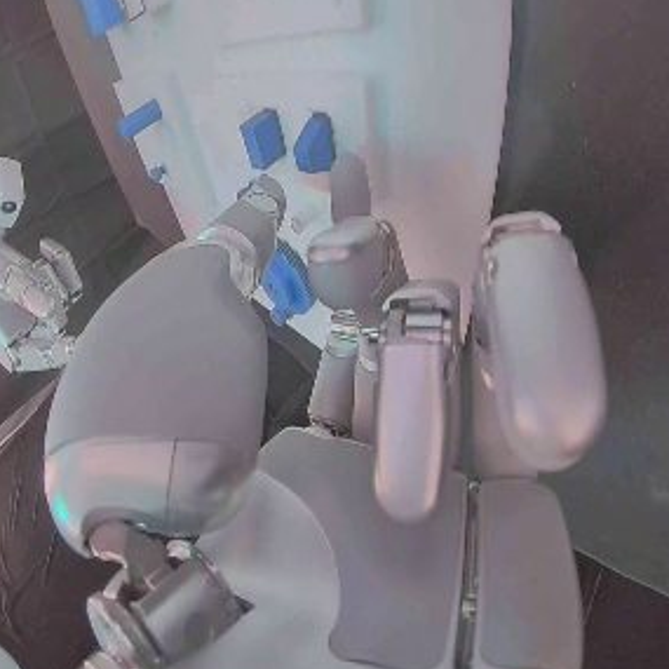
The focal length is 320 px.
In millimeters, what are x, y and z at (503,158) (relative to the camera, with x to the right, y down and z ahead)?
(66, -50, 104)

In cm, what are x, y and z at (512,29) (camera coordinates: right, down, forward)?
(6.1, -7.4, 7.3)

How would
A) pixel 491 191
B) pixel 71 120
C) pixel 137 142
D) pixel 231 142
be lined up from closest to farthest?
pixel 491 191, pixel 231 142, pixel 137 142, pixel 71 120

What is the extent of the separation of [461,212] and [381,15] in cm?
7.1

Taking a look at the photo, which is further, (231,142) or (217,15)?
(231,142)

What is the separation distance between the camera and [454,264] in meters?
0.14

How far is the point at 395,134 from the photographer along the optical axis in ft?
0.39

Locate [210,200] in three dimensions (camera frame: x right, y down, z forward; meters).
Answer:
(-0.119, -0.100, 0.274)

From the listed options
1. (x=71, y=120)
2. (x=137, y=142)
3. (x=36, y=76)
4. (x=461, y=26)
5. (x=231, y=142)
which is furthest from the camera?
(x=71, y=120)

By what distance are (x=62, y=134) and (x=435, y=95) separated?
4.045 feet

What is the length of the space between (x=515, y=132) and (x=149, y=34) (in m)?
0.27

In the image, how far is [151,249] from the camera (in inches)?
51.12

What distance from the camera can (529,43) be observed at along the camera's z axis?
0.07 m

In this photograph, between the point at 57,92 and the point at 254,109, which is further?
the point at 57,92

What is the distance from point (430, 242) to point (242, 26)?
0.414 ft

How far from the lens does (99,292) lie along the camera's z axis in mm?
1168

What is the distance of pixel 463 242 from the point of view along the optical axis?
133 mm

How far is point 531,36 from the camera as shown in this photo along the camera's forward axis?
0.232ft

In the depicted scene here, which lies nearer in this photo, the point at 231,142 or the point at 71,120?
the point at 231,142

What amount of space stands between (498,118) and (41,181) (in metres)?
1.27

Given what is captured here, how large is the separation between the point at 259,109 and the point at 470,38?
0.379ft

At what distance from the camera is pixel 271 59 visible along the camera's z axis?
13.0cm

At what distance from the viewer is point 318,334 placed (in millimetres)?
296
